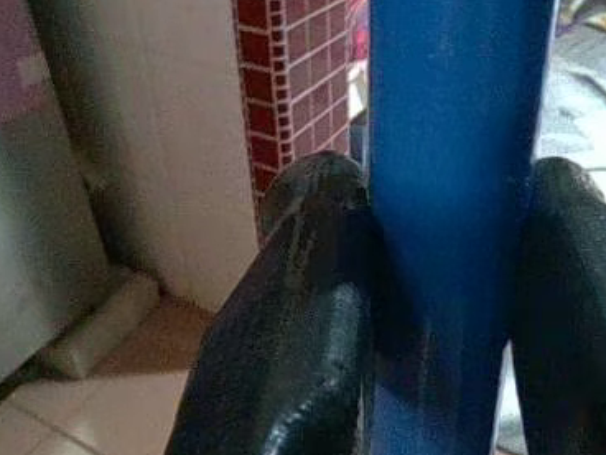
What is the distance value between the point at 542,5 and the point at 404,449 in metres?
0.06

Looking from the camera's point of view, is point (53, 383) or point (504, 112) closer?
point (504, 112)

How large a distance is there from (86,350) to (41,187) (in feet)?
0.94

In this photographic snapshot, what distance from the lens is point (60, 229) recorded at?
104.3 centimetres

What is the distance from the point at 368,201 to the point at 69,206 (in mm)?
1024

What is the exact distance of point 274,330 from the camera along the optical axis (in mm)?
65

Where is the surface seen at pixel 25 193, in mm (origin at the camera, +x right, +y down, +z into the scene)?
(-378, -50, 973)

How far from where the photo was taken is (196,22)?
0.88 metres

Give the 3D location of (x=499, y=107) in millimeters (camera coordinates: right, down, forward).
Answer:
(21, -13, 68)

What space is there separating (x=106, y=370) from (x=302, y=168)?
1.13 metres

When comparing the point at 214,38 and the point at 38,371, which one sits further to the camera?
the point at 38,371

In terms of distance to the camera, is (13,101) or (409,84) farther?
(13,101)

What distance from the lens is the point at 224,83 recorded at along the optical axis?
2.969 feet

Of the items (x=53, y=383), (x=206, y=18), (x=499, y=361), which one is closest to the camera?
(x=499, y=361)

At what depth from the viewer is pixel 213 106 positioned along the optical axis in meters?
0.94

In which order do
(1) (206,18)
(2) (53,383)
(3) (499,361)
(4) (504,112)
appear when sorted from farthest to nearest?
(2) (53,383)
(1) (206,18)
(3) (499,361)
(4) (504,112)

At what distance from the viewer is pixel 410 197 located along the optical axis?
2.97 inches

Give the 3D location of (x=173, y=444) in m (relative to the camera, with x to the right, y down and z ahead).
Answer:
(-0.011, 0.019, 0.062)

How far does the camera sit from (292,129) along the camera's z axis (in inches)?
34.66

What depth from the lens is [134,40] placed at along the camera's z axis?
97.0cm

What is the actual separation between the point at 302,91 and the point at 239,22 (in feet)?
0.39

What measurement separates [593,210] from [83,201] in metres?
1.05

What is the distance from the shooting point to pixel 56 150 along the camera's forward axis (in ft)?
3.26
